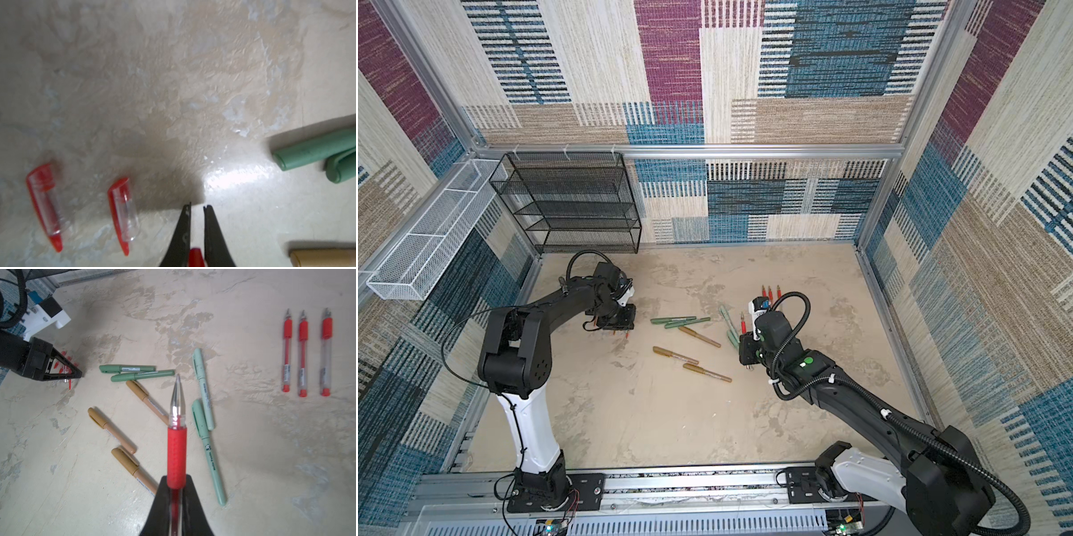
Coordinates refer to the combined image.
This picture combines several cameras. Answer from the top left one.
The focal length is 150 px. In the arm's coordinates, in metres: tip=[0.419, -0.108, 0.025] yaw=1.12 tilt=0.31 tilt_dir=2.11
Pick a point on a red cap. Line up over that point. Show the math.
Red cap: pixel (196, 256)
Where the gripper would land: (194, 205)
Error right in the image ≈ -0.006 m
Error up in the image ≈ 0.013 m (measured parallel to the ground, though from here the point appears below the landing spot)
Image right, in the arm's axes = (cos(yaw), sin(yaw)) = (cos(1.12), sin(1.12)) = (0.436, 0.900)
Image up, in the arm's axes = (-sin(yaw), cos(yaw)) = (-0.900, 0.436)
Move = error right * image right + error up * image up = -0.006 * (0.436, 0.900) + 0.013 * (-0.900, 0.436) = (-0.014, 0.000) m
New position = tip + move = (0.419, -0.108) + (-0.014, 0.000) = (0.405, -0.108) m
Length of the move = sqrt((-0.014)^2 + 0.000^2) = 0.014 m
Lined up before the move (within 0.02 m)? 0.014 < 0.02, so yes
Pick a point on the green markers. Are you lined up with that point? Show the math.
Green markers: pixel (339, 147)
Where the gripper would land: (194, 205)
Error right in the image ≈ 0.095 m
Error up in the image ≈ 0.038 m
Image right, in the arm's axes = (cos(yaw), sin(yaw)) = (cos(1.12), sin(1.12)) = (0.436, 0.900)
Image up, in the arm's axes = (-sin(yaw), cos(yaw)) = (-0.900, 0.436)
Move = error right * image right + error up * image up = 0.095 * (0.436, 0.900) + 0.038 * (-0.900, 0.436) = (0.007, 0.102) m
New position = tip + move = (0.419, -0.108) + (0.007, 0.102) = (0.426, -0.006) m
Length of the move = sqrt(0.007^2 + 0.102^2) = 0.102 m
Lined up (within 0.02 m)? 0.102 >= 0.02, so no
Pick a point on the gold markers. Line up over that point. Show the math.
Gold markers: pixel (339, 255)
Where the gripper would land: (194, 205)
Error right in the image ≈ 0.132 m
Error up in the image ≈ -0.063 m
Image right, in the arm's axes = (cos(yaw), sin(yaw)) = (cos(1.12), sin(1.12)) = (0.436, 0.900)
Image up, in the arm's axes = (-sin(yaw), cos(yaw)) = (-0.900, 0.436)
Move = error right * image right + error up * image up = 0.132 * (0.436, 0.900) + (-0.063) * (-0.900, 0.436) = (0.114, 0.091) m
New position = tip + move = (0.419, -0.108) + (0.114, 0.091) = (0.533, -0.017) m
Length of the move = sqrt(0.114^2 + 0.091^2) = 0.146 m
Lined up before the move (within 0.02 m)? 0.146 >= 0.02, so no
